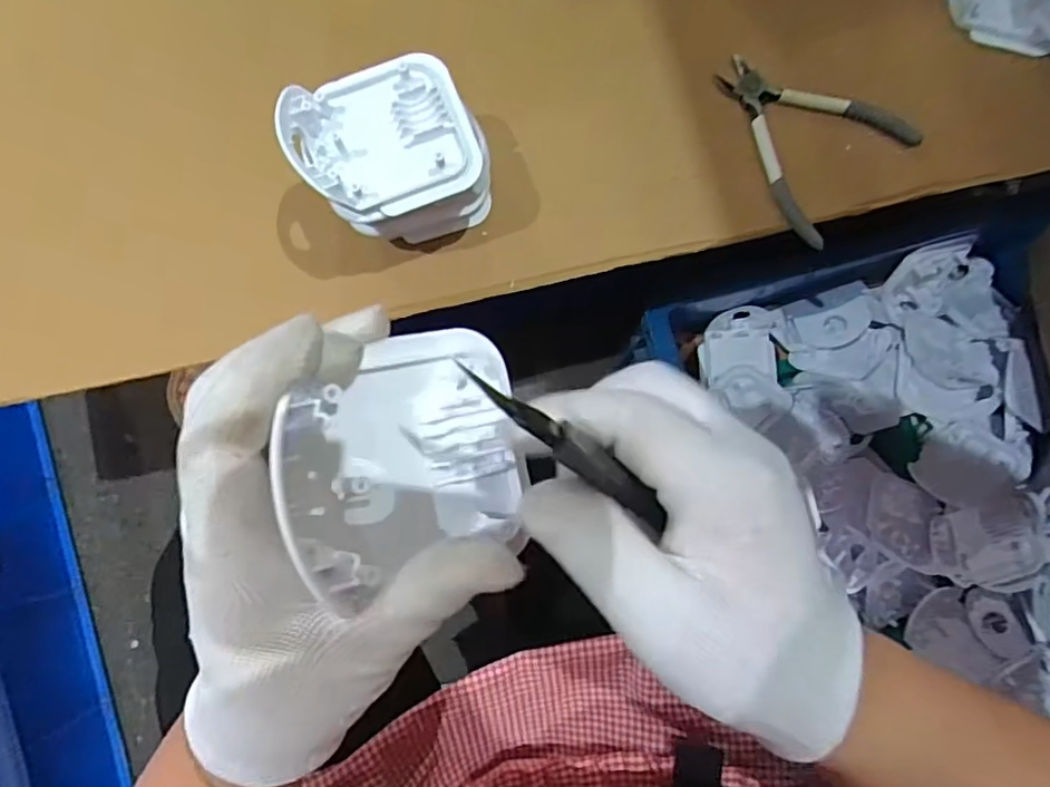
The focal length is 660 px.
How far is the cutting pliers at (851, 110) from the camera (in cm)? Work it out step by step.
Opposite edges: (714, 75), (922, 140)
Actual size parallel to the image plane: about 15.5 cm
Size in the image = sqrt((922 - 714)^2 + (140 - 75)^2) = 218 px
Distance from the camera = focal length * actual size / size in the image = 660 * 15.5 / 218 = 46.9 cm
